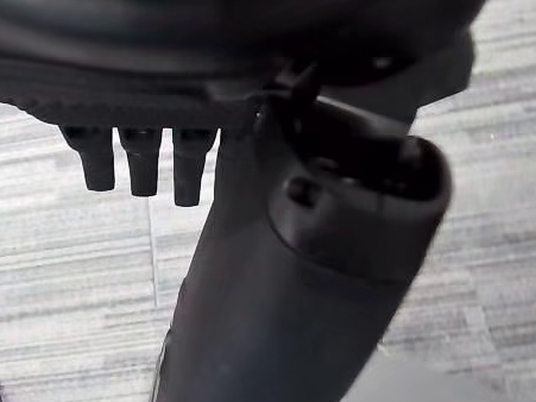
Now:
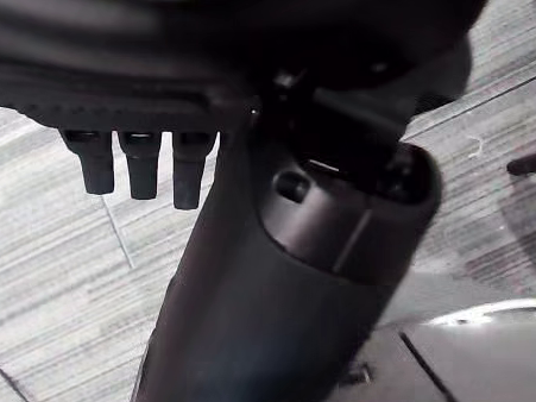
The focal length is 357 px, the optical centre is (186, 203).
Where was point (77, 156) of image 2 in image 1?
moved
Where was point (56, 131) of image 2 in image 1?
moved
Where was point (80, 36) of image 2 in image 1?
on the gripper
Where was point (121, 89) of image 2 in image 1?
on the gripper
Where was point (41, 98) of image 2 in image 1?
on the gripper
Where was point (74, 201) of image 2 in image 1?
moved
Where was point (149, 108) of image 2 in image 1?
on the gripper
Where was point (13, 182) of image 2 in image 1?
moved
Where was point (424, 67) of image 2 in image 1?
on the gripper
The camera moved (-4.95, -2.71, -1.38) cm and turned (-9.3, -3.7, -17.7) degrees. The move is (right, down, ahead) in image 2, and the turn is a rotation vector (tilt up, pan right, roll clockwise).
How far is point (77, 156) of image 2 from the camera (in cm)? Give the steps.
Same point in image 1: it moved, so can't triangulate
Estimated depth: about 6.3 cm
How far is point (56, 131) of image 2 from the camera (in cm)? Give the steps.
Same point in image 1: it moved, so can't triangulate
Estimated depth: about 6.3 cm
